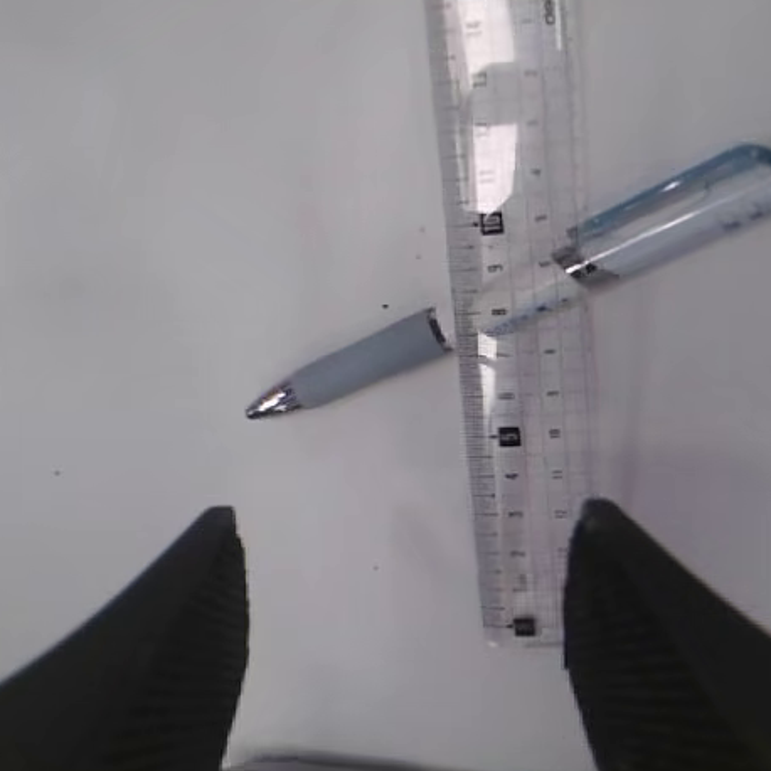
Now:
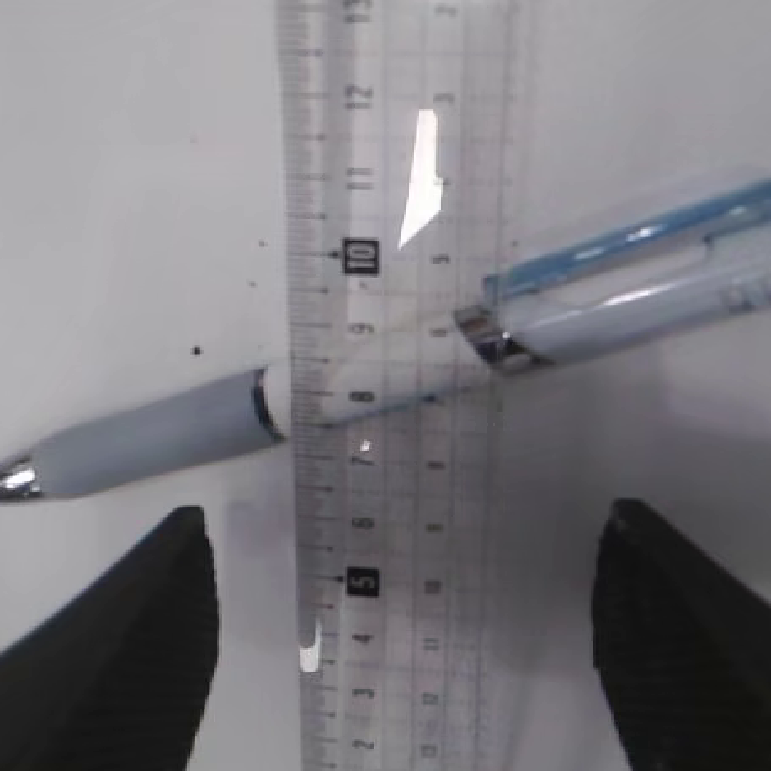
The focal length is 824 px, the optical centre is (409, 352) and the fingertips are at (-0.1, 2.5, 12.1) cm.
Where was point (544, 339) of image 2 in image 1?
[611, 262]
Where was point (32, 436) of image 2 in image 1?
[286, 370]
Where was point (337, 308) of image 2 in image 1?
[479, 258]
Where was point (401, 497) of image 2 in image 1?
[529, 376]
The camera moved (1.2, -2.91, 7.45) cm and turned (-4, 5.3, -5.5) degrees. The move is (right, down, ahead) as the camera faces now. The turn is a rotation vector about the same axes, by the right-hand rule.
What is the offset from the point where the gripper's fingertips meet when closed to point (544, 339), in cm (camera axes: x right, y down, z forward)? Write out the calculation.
Same point in image 1: (611, 262)
Lens distortion: small
Without the rotation = (611, 262) rotated by (4, -5.3, 5.5) degrees = (544, 222)
Disparity in y = 222 − 339 = -117 px
Pixels from centre = 222 − 352 = -130 px
Depth = (focal length × move down − pixels from centre × move ahead) / disparity = (824 × (-2.91) − (-130) × 7.45) / (-117) = (-2397.84 − (-968.5)) / (-117) = -1429.34 / (-117) = 12.2 cm
Right of the camera = (x − centre x) × depth / focal length = (544 − 409) × 12.2 / 824 = 2.0 cm
Down from the camera = (y − centre y) × depth / focal length = (339 − 352) × 12.2 / 824 = -0.2 cm
From the fingertips = (right, down, depth) − fingertips = (2.0, -0.2, 12.2) − (-0.1, 2.5, 12.1) = (2.1, -2.7, 0.1) cm
Between the fingers? no
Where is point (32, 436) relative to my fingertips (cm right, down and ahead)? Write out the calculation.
Same point in image 1: (286, 370)
Lens distortion: small
Without the rotation = (286, 370) rotated by (4, -5.3, 5.5) degrees = (208, 296)
Disparity in x = 208 − 32 = 176 px
Pixels from centre = 208 − 409 = -201 px
Depth = (focal length × move right − pixels from centre × move ahead) / disparity = (824 × 1.2 − (-201) × 7.45) / 176 = (988.8 − (-1497.45)) / 176 = 2486.25 / 176 = 14.1 cm
Right of the camera = (x − centre x) × depth / focal length = (32 − 409) × 14.1 / 824 = -6.5 cm
Down from the camera = (y − centre y) × depth / focal length = (436 − 352) × 14.1 / 824 = 1.4 cm
From the fingertips = (right, down, depth) − fingertips = (-6.5, 1.4, 14.1) − (-0.1, 2.5, 12.1) = (-6.4, -1.1, 2.0) cm
Between the fingers? no
